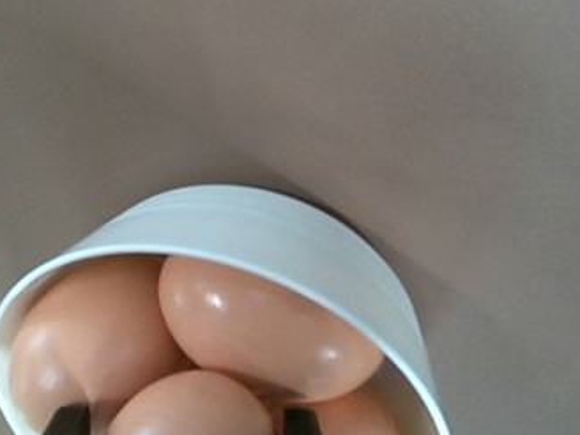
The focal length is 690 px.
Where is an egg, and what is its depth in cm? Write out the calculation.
Position in the image: (248, 328)
Endpoints: (159, 285), (359, 385)
Size in pixels = √((359 - 159)² + (385 - 285)²) = 224 px
True size ≈ 5.0 cm
Distance from the camera = focal length × true size / size in pixels = 690 × 5.0 / 224 = 15.4 cm
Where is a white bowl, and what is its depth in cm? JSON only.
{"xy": [267, 234], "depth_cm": 14.7}
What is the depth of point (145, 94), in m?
0.172
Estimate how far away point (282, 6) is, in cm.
14.9
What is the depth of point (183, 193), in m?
0.167
